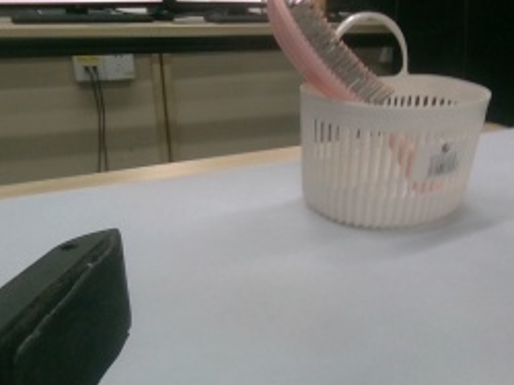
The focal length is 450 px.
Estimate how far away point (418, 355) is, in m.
0.24
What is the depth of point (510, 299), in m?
0.28
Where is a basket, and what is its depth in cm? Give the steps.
Position in the image: (389, 153)
Edge pixels: (301, 102), (474, 149)
Size in the image = √((474 − 301)² + (149 − 102)²) = 179 px
Actual size ≈ 14.2 cm
Depth = focal length × actual size ÷ size in the image = 450 × 14.2 ÷ 179 = 35.7 cm
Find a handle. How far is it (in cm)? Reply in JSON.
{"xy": [364, 17], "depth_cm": 38.2}
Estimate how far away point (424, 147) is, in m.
0.33
